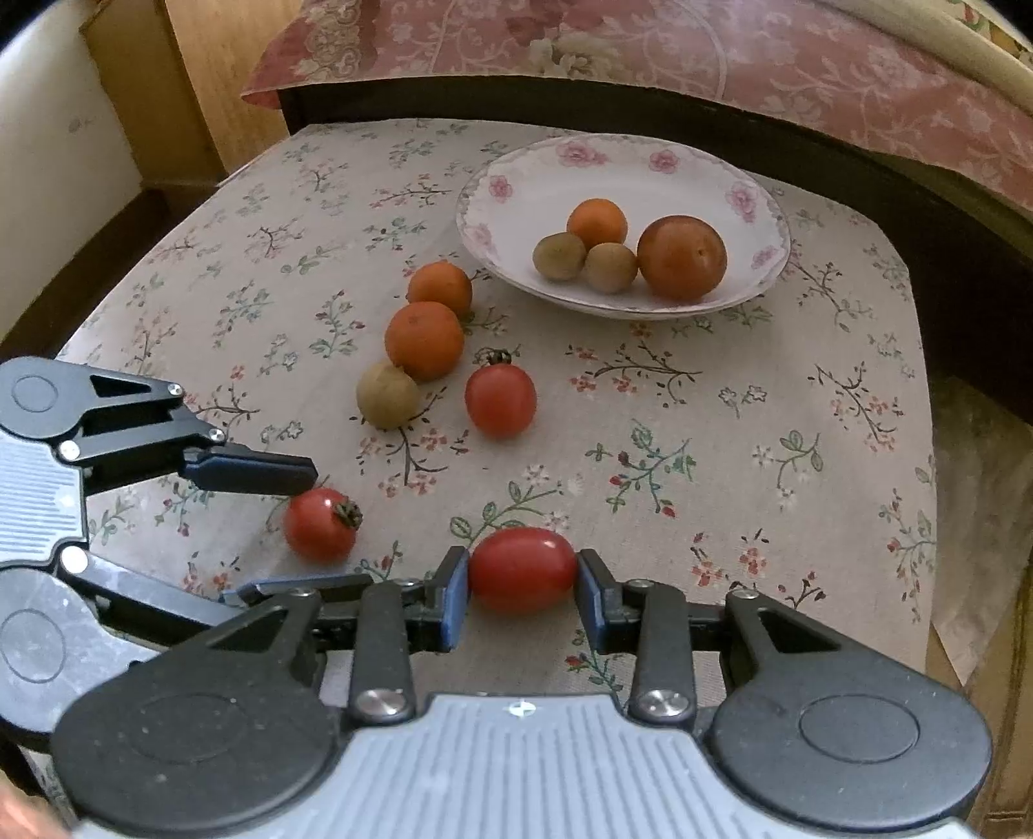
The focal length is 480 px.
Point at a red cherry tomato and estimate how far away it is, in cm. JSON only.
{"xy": [521, 569], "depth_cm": 13.2}
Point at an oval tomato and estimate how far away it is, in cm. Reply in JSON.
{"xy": [500, 392], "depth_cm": 18.5}
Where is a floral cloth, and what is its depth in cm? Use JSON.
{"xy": [751, 444], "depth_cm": 18.9}
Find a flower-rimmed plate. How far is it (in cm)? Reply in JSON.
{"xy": [521, 199], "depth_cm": 26.9}
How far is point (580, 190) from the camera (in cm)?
27.7
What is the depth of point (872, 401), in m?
0.193
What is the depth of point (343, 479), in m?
0.197
